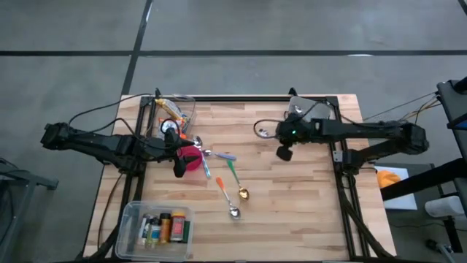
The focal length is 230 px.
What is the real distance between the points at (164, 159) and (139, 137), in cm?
11.1
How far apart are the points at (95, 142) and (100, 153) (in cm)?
14.8
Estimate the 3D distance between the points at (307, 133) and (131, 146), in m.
0.573
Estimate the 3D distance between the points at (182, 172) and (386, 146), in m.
0.682
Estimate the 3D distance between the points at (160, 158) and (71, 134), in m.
0.275
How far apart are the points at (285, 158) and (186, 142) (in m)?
0.378
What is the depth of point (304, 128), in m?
0.773
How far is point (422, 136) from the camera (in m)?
0.671
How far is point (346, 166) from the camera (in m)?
0.907
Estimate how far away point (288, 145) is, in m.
0.893
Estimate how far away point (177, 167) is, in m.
0.770
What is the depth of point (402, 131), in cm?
72.1
